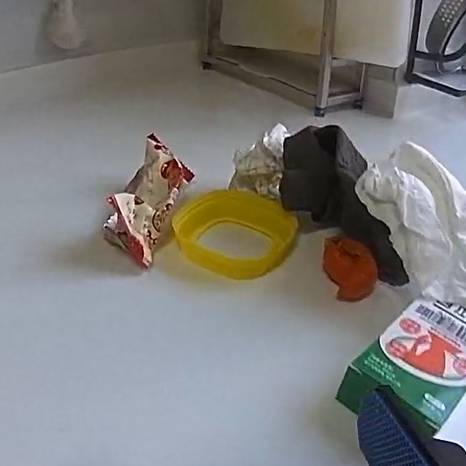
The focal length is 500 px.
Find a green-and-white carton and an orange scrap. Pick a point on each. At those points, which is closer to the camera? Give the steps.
Green-and-white carton: at (423, 356), depth: about 20.3 cm
Orange scrap: at (350, 265), depth: about 27.0 cm
Comparison: 20.3 < 27.0
Closer to the camera: green-and-white carton
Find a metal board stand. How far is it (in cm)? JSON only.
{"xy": [276, 30], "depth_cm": 53.4}
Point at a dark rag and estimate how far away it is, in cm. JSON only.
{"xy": [325, 180], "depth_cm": 30.0}
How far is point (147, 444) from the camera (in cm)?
20.2
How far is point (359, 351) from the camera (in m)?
0.244
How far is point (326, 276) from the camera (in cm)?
29.4
